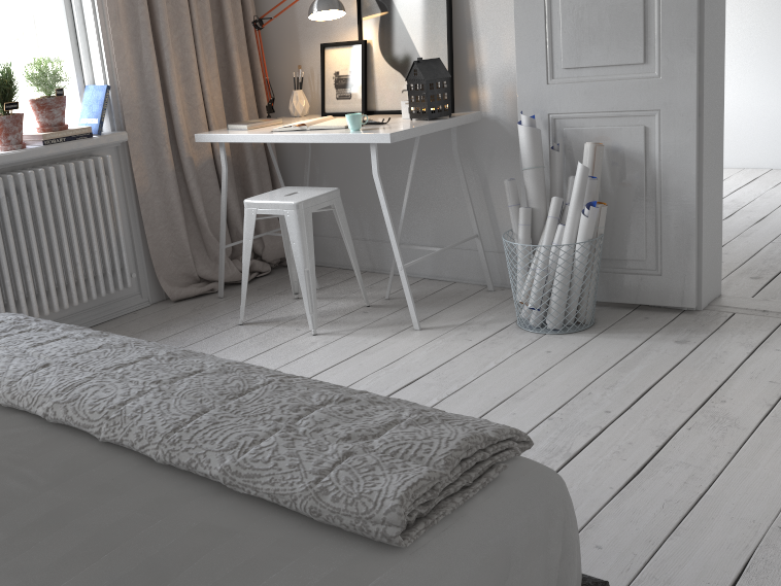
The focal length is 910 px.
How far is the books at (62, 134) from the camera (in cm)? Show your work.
Endpoints: (23, 138), (92, 133)
True size ≈ 29.4 cm
Size in the image = √((92 - 23)² + (138 - 133)²) = 69 px
Distance from the camera = focal length · true size / size in the image = 910 · 29.4 / 69 = 387.7 cm
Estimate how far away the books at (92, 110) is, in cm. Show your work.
Endpoints: (107, 84), (95, 136)
True size ≈ 23.2 cm
Size in the image = √((107 - 95)² + (136 - 84)²) = 53 px
Distance from the camera = focal length · true size / size in the image = 910 · 23.2 / 53 = 398.3 cm
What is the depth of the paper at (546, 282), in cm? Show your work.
Endpoints: (559, 223), (545, 330)
True size ≈ 40.5 cm
Size in the image = √((559 - 545)² + (330 - 223)²) = 108 px
Distance from the camera = focal length · true size / size in the image = 910 · 40.5 / 108 = 341.2 cm
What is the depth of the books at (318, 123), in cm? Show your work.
Endpoints: (276, 126), (362, 125)
True size ≈ 36.1 cm
Size in the image = √((362 - 276)² + (126 - 125)²) = 86 px
Distance from the camera = focal length · true size / size in the image = 910 · 36.1 / 86 = 382.0 cm
